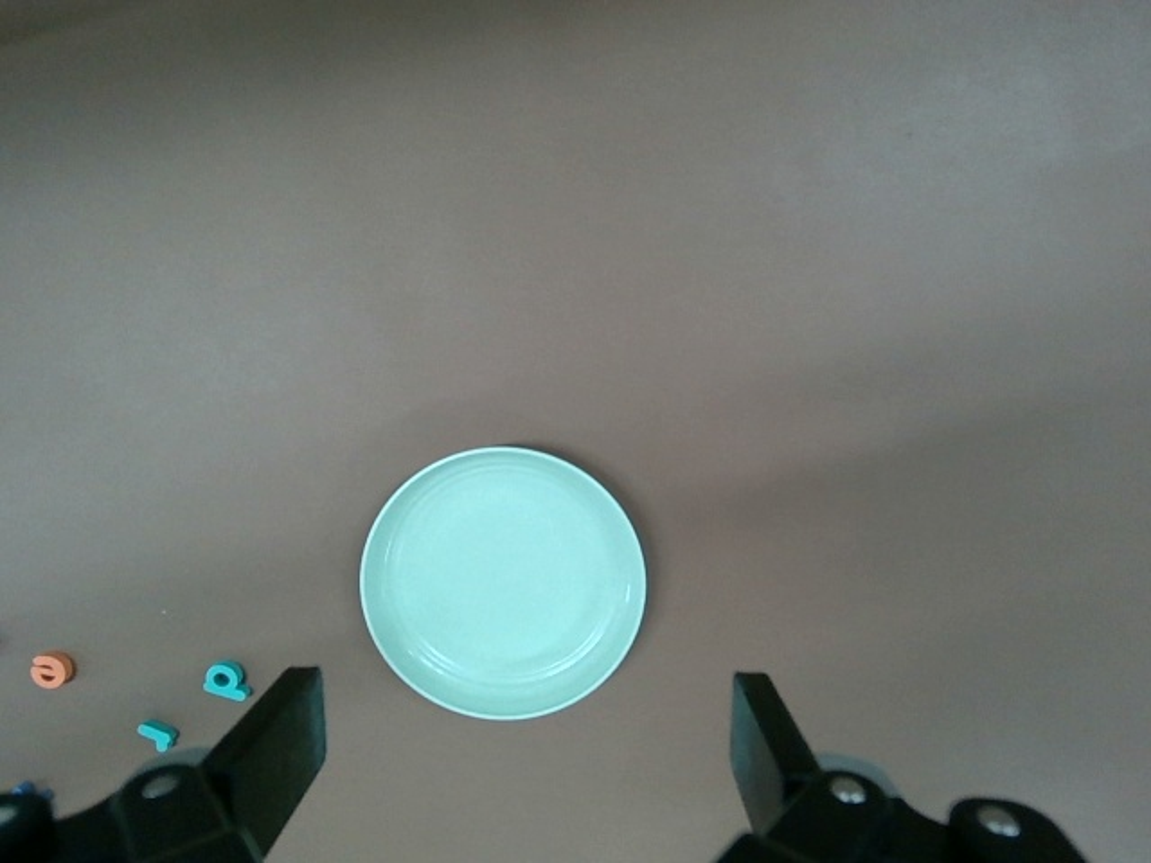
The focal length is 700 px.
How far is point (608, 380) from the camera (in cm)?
48.6
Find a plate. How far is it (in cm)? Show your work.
Location: (506, 579)
Opposite edges: (360, 582), (644, 582)
Size in the image = 644 - 360 = 284 px
Physical size: about 19.9 cm
Distance = focal length * physical size / size in the image = 700 * 19.9 / 284 = 49.0 cm
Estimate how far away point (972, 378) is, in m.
0.48
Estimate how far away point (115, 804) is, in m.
0.10
